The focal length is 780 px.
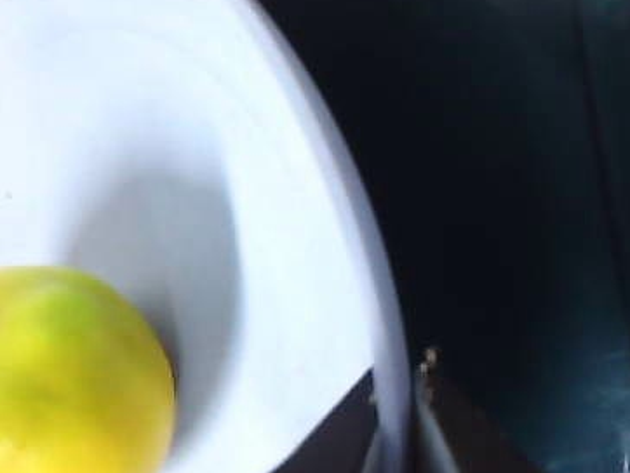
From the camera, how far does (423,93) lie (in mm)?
161

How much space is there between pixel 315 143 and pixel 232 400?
0.079 m

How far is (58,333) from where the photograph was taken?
6.42 inches

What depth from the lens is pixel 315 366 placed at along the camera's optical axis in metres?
0.153

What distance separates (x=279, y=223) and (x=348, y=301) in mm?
24

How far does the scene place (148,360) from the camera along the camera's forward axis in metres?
0.173

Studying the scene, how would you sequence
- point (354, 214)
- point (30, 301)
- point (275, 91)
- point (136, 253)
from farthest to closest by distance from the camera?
1. point (136, 253)
2. point (30, 301)
3. point (275, 91)
4. point (354, 214)

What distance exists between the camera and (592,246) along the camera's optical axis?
14.4 cm

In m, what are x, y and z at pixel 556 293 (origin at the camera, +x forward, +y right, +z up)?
(0.150, 0.047, -0.011)

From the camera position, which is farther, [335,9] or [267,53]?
[335,9]

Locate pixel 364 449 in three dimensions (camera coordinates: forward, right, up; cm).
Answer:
(9.9, 0.6, -2.7)

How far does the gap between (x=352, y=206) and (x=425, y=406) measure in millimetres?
31

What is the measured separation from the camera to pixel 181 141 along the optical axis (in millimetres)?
171

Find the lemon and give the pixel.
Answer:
(7,421)

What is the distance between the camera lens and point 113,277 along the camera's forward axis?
197 mm

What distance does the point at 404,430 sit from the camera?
0.370 feet

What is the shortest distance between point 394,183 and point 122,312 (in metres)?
0.065

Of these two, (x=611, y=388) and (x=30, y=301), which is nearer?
(x=611, y=388)
